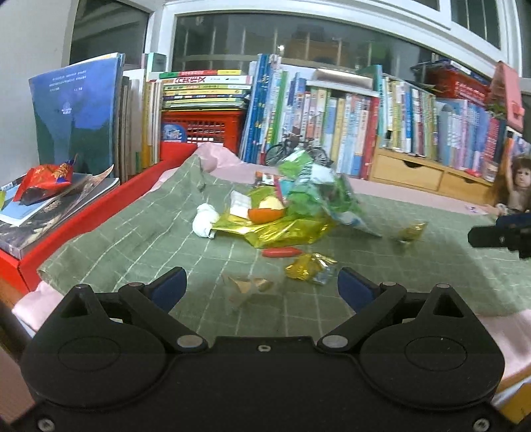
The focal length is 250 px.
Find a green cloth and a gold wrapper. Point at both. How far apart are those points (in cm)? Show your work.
Green cloth: pixel (150, 237), depth ~ 26.2 cm
Gold wrapper: pixel (292, 230), depth ~ 27.7 cm
Difference in the image plane ~ 16.1 cm
Depth difference = 27.7 - 26.2 = 1.5 cm
Total distance = sqrt(difference in the image plane**2 + depth difference**2) = sqrt(16.1**2 + 1.5**2) = 16.2 cm
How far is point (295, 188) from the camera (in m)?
0.275
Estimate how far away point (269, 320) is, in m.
0.197
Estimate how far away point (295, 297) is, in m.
0.226
